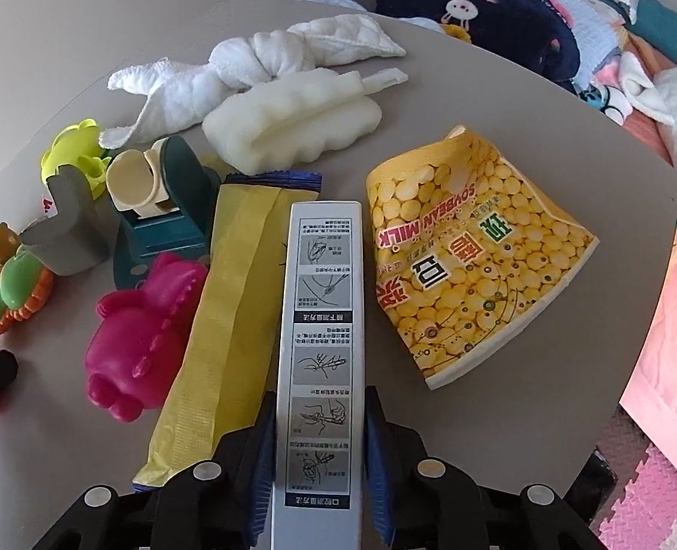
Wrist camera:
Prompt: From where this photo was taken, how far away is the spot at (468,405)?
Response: 12.2 centimeters.

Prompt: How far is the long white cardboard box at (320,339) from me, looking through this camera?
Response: 11.1 centimeters.

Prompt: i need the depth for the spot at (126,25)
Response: 27.7 centimeters.

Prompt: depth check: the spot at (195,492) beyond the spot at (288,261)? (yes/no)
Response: No.

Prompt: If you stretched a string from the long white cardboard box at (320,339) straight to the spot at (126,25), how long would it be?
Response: 40.6 centimeters.

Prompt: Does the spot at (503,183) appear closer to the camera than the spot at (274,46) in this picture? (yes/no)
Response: Yes.

